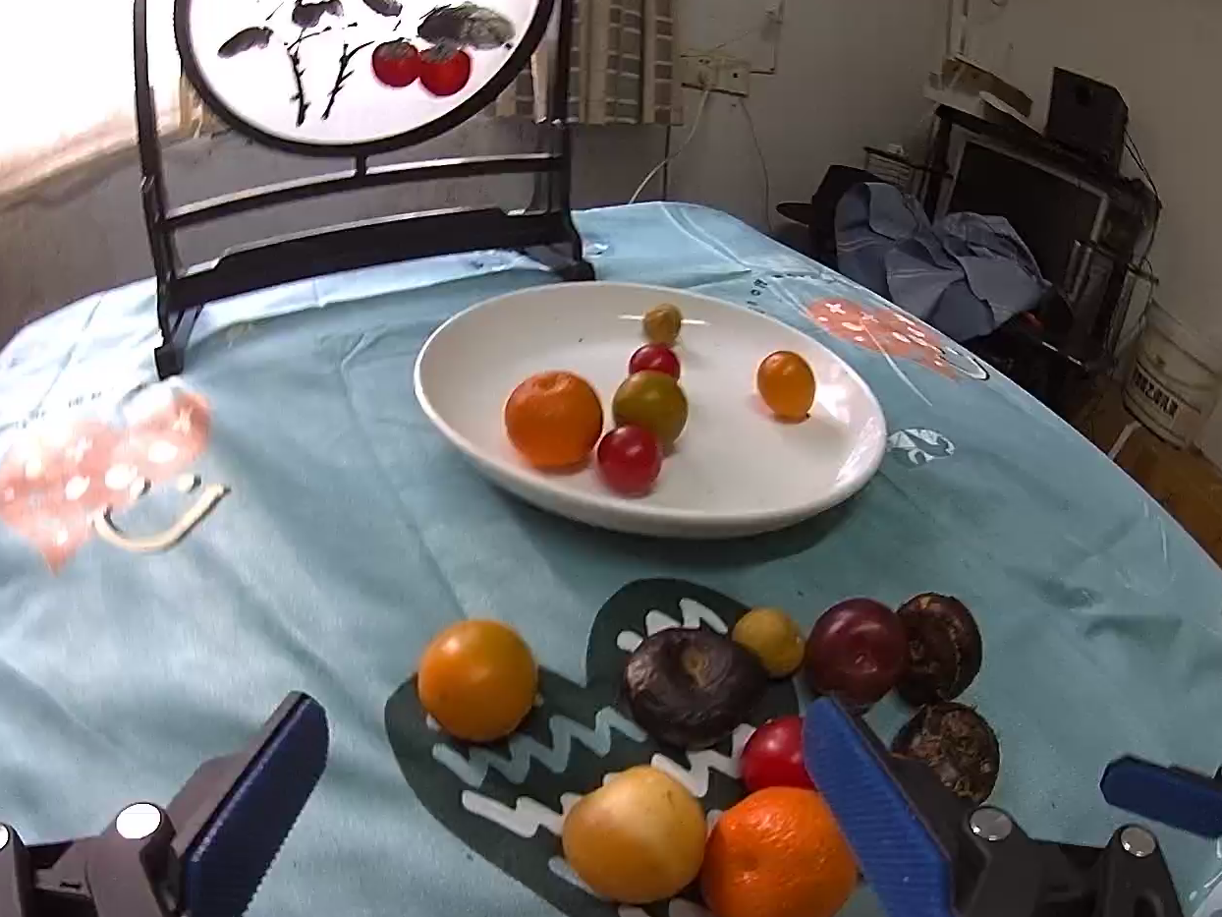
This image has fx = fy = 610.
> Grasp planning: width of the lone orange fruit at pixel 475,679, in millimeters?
38 mm
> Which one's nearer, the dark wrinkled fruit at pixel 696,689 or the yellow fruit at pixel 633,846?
The nearer one is the yellow fruit.
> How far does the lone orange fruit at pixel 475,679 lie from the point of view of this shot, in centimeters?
17.7 cm.
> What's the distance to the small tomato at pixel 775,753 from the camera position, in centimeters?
I'd say 16.3 cm.
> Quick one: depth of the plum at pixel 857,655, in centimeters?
It's 18.6 cm away.
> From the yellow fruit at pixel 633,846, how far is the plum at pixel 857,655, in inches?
About 4.1 in apart.
